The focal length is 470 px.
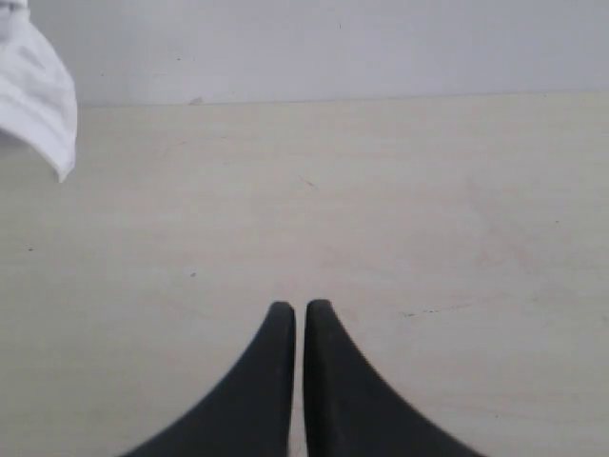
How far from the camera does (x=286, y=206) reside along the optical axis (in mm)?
457

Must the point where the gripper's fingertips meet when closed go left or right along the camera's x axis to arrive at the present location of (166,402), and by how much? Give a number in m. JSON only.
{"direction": "left", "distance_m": 0.084}

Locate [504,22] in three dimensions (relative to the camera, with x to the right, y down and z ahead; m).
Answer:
(0.243, -0.225, 0.571)

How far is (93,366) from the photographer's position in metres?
0.320

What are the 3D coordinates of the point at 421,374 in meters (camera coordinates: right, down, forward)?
(0.075, 0.105, 0.298)

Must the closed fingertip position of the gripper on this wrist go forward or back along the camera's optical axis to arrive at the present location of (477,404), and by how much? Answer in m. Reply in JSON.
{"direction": "forward", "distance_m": 0.160}

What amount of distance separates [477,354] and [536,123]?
358mm

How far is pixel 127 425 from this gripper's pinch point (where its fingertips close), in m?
0.217

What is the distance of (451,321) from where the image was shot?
33.1 cm

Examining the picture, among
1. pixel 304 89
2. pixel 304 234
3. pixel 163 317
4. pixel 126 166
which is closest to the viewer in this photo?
pixel 163 317

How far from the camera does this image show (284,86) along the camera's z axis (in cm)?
65.1

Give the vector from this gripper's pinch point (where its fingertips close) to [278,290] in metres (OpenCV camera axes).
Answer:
(-0.019, 0.032, 0.245)

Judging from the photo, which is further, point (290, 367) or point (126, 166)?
point (126, 166)

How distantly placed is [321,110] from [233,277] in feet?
1.074

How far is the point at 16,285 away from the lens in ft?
1.280

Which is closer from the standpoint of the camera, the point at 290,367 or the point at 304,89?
the point at 290,367

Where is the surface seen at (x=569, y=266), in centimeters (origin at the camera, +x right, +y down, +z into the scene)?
(20.7, 4.4, 36.8)

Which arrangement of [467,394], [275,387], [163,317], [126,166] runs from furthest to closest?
[126,166]
[163,317]
[467,394]
[275,387]

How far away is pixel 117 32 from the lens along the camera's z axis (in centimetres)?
63.1

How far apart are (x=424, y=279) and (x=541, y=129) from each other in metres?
0.294

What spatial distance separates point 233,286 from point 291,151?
0.220 m

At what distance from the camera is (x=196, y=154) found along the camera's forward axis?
0.556 m

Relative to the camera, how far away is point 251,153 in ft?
1.801

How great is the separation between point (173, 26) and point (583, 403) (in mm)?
593

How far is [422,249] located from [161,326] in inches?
8.47

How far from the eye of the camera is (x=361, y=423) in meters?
0.067

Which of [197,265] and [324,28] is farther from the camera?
[324,28]
